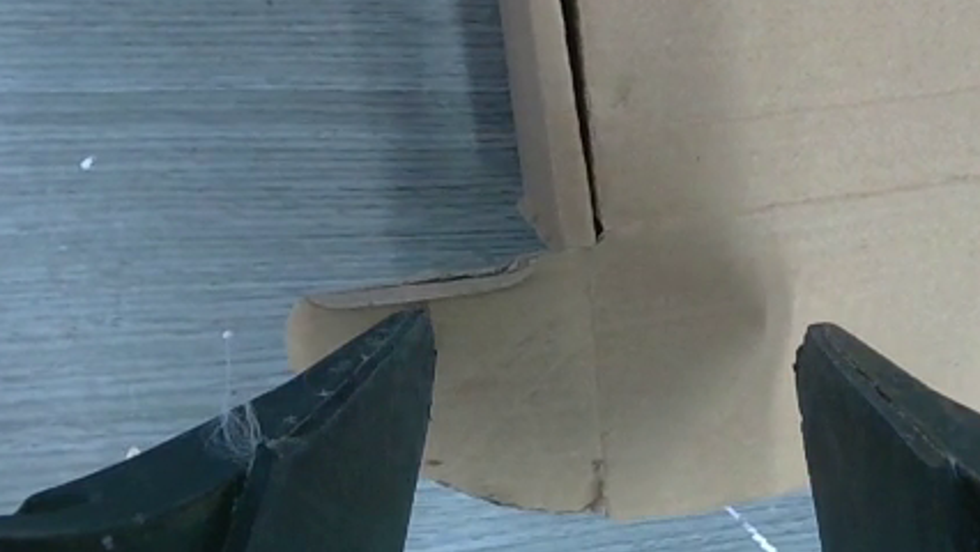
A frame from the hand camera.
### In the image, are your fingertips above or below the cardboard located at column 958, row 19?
below

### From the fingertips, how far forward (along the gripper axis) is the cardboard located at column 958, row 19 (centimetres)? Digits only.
4.7

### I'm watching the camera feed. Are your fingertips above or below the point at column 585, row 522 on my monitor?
above

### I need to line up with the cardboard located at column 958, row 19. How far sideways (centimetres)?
6.2 right

